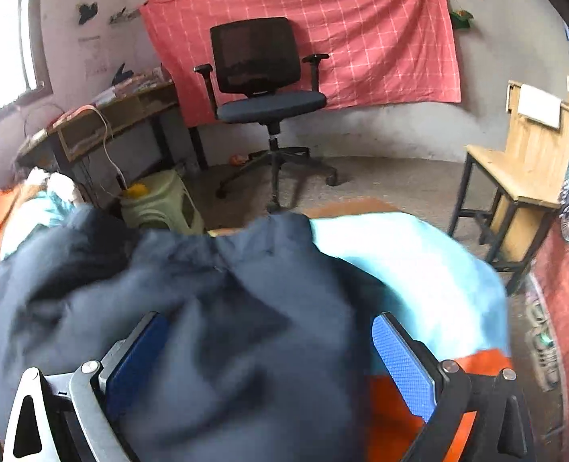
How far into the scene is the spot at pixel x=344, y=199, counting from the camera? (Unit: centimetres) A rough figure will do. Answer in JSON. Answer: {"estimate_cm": 120}
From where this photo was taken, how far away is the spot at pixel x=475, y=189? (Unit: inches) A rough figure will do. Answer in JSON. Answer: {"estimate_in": 46}
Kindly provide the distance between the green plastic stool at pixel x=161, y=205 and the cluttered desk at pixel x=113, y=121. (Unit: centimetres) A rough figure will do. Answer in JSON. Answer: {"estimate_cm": 49}
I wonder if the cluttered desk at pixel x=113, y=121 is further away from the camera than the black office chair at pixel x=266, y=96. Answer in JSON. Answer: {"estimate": false}
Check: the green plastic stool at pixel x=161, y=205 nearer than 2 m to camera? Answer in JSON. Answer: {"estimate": true}
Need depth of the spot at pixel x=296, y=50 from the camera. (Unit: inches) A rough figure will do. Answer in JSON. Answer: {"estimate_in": 43}
